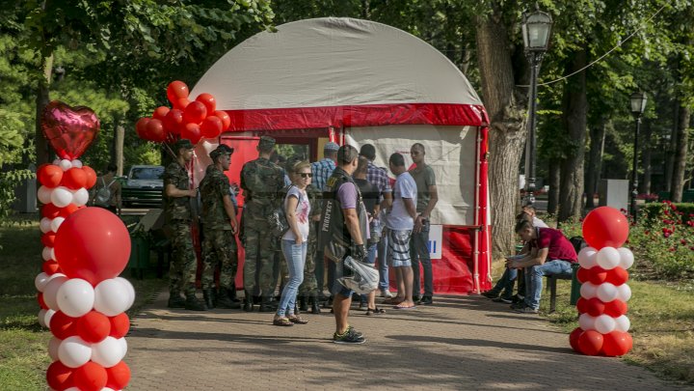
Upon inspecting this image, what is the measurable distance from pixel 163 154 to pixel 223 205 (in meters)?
6.45

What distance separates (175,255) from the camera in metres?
11.2

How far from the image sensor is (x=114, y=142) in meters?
37.0

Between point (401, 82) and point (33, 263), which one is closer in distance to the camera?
point (401, 82)

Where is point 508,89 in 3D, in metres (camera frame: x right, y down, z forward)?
(2.85, -1.87, 15.58)

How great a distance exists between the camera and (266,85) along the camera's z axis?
13.1m

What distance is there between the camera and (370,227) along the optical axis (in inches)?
438

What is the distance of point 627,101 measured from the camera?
97.8 ft

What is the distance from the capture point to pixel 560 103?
96.6 ft

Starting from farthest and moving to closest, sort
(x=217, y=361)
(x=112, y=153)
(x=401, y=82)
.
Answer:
(x=112, y=153), (x=401, y=82), (x=217, y=361)

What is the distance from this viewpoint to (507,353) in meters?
8.68

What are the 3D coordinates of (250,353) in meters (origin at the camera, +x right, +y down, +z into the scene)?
(-0.93, 1.51, 8.43)

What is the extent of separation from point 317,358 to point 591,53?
63.9 feet

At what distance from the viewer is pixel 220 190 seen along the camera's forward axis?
11.1 meters

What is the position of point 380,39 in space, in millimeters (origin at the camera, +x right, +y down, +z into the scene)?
(493, -2315, 13078)

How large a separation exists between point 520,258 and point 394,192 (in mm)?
1916

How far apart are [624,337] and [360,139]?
17.9 feet

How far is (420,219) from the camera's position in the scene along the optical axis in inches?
465

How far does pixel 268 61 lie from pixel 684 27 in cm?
1043

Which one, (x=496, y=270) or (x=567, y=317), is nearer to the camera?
(x=567, y=317)

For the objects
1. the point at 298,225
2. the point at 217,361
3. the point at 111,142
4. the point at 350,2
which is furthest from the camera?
the point at 111,142

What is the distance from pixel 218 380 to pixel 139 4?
4058mm

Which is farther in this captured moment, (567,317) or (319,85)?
(319,85)
